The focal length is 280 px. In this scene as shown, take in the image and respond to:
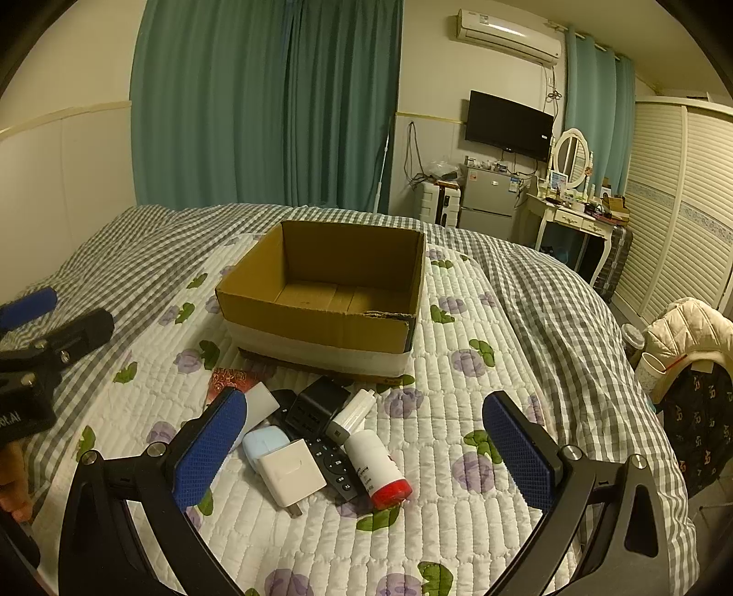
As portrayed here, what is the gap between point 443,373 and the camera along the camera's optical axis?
332 mm

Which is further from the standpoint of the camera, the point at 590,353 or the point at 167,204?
the point at 167,204

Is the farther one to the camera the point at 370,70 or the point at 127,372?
the point at 370,70

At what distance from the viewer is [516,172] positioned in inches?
75.34

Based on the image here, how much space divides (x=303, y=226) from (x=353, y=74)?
7.281ft

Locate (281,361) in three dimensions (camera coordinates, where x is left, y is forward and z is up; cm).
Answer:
(10.6, 34.0, -6.8)

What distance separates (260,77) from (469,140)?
166.8 cm

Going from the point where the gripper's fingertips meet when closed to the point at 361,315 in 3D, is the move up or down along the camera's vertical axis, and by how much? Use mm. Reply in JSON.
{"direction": "up", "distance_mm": 30}

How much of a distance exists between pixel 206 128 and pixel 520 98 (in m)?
2.292

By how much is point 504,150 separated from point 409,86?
3.042 ft

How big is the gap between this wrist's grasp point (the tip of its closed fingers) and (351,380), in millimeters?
214

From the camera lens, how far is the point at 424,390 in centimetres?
31.5

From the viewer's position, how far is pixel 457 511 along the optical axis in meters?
0.196

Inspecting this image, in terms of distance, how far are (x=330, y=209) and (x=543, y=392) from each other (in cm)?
66.4

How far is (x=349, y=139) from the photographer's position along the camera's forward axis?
2.050 m

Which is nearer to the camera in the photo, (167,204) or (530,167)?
(167,204)

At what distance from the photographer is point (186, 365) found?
11.92 inches

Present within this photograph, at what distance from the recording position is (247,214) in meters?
0.688

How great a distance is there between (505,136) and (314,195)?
1.718m

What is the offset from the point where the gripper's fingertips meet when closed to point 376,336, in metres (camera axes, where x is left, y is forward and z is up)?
(-0.008, 0.143, 0.009)

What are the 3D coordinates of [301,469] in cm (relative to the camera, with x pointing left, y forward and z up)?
(5.8, 21.6, -14.2)

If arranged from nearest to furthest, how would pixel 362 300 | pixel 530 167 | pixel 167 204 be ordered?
1. pixel 362 300
2. pixel 167 204
3. pixel 530 167

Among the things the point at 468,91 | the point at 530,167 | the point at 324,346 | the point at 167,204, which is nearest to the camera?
the point at 324,346

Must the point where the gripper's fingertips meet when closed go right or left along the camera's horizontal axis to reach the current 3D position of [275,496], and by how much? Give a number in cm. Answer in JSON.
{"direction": "left", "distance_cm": 8.0}

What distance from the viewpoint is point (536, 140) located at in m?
1.697

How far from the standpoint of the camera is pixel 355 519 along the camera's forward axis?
203mm

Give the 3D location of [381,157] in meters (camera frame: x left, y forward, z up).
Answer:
(-0.124, 2.132, 1.259)
